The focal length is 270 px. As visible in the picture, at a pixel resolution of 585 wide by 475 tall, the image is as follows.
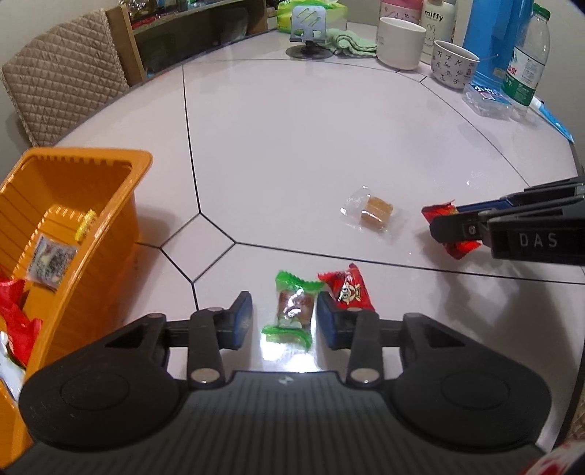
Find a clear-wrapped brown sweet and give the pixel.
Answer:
[373, 216]

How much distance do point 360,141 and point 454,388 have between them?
0.850 feet

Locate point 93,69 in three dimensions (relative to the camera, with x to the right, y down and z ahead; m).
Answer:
(-0.680, -0.571, 0.653)

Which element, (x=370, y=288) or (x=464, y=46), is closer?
(x=370, y=288)

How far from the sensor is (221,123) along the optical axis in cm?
29.3

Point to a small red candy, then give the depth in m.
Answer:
(347, 289), 0.158 m

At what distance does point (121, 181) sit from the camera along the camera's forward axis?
177 millimetres

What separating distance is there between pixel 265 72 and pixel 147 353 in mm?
417

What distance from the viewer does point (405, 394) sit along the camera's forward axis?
50 mm

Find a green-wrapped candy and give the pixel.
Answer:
(293, 311)

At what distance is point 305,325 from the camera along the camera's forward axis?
0.152 metres

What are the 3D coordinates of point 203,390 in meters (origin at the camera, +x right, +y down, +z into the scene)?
(-0.020, 0.038, 0.055)

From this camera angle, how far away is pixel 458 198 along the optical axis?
8.77 inches

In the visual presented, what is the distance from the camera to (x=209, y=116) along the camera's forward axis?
0.304 meters

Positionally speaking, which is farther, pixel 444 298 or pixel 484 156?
pixel 484 156

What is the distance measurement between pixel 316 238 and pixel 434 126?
230 millimetres

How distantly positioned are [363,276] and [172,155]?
0.729 ft

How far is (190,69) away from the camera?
16.06 inches

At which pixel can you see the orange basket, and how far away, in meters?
[73,205], 0.219 meters

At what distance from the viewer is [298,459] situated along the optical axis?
0.036 meters

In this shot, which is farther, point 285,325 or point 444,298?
point 444,298
